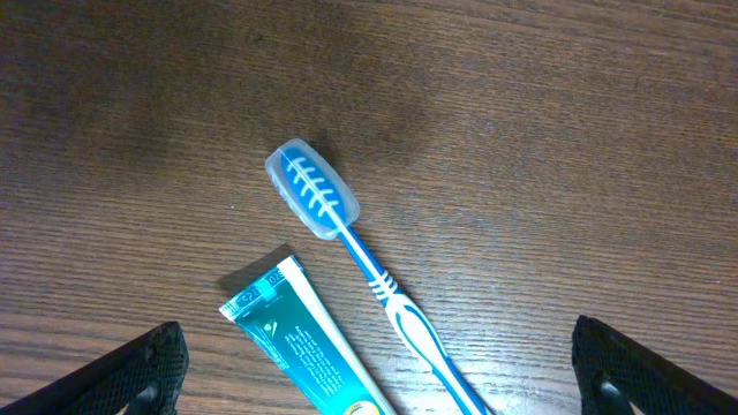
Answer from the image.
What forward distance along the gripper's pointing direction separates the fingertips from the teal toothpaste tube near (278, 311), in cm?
approx. 4.3 cm

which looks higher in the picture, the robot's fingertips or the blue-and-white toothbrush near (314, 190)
the blue-and-white toothbrush near (314, 190)

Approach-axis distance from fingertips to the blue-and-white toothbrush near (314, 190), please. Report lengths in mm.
approx. 47 mm

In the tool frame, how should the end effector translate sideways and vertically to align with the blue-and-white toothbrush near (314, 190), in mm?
left 18 mm, up 23 mm

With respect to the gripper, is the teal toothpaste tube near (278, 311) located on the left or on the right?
left

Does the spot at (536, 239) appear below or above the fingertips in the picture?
above

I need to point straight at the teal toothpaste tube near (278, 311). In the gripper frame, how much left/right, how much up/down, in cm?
left 3.4 cm, down 2.7 cm

